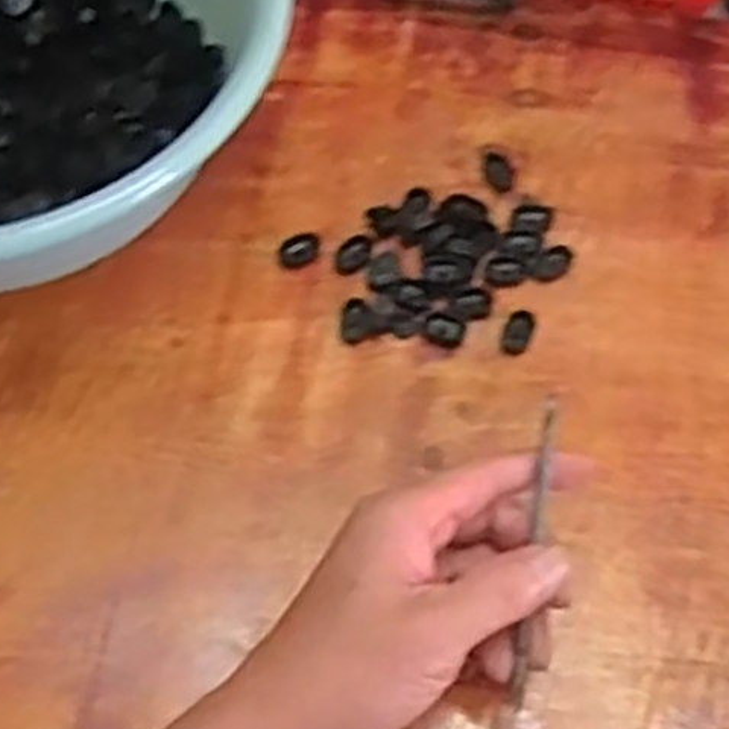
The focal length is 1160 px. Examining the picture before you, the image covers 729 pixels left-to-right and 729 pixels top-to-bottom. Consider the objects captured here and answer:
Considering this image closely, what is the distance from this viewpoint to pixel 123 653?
1.519 feet

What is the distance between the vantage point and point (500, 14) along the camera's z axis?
0.642m

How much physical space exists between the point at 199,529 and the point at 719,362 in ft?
0.808

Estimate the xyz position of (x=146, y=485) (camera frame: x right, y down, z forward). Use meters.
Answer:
(-0.094, 0.052, 0.497)

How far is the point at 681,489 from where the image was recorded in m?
0.510

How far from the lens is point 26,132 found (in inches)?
22.55

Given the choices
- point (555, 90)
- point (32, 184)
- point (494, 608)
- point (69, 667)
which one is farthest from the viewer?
point (555, 90)

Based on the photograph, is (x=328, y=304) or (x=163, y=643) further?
(x=328, y=304)

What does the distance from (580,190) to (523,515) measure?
0.683 feet

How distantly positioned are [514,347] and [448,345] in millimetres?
30

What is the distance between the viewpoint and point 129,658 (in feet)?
1.517

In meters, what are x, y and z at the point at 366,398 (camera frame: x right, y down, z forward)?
(0.001, 0.015, 0.523)

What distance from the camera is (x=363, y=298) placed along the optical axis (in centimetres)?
54.4

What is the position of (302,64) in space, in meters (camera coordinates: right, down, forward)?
(-0.033, -0.162, 0.621)

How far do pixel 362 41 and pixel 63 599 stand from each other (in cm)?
34.1

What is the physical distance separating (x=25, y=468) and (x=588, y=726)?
0.256 metres

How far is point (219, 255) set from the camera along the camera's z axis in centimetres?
55.8

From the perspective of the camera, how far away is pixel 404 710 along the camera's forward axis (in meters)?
0.404

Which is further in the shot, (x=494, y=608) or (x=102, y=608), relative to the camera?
(x=102, y=608)

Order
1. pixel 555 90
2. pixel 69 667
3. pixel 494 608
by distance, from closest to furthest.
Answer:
pixel 494 608 < pixel 69 667 < pixel 555 90

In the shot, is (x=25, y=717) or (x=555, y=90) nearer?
(x=25, y=717)

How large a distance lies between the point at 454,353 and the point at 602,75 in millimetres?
194

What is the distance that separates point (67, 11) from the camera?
592 mm
